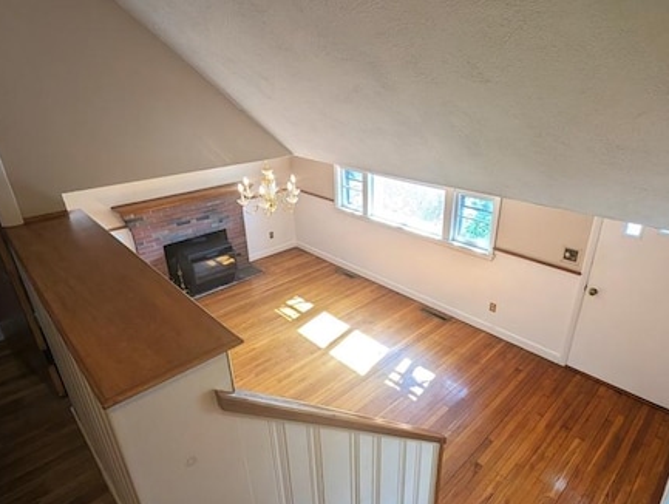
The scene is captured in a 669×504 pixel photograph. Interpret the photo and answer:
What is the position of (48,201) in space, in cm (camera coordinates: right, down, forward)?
(-150, -26, 213)

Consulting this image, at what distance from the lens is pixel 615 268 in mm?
3042

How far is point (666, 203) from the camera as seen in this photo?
1455mm

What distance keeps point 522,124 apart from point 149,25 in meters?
2.08

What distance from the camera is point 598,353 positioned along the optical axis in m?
3.30

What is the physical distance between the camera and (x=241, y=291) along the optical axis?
17.3ft

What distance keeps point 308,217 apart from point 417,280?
2204mm

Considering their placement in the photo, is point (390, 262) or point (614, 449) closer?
point (614, 449)

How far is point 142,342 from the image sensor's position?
101cm

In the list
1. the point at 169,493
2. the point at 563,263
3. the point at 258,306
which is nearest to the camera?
the point at 169,493

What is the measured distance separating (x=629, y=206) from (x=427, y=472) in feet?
5.60

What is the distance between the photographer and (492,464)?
2.71 m

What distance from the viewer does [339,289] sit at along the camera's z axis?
17.0ft

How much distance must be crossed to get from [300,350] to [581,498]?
269cm

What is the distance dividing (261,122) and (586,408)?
3.67 meters

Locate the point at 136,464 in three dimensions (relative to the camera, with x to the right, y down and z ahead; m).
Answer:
(-0.45, 0.49, 0.89)

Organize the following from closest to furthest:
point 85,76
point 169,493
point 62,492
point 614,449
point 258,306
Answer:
point 169,493, point 62,492, point 85,76, point 614,449, point 258,306

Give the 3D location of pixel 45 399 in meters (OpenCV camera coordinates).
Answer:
(-1.54, 0.80, 2.12)

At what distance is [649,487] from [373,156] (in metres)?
3.05

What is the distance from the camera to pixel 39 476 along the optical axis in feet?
5.54

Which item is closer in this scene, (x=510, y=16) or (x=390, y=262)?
(x=510, y=16)

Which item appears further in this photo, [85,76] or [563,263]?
[563,263]

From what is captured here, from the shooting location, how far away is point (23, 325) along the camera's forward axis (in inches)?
84.0
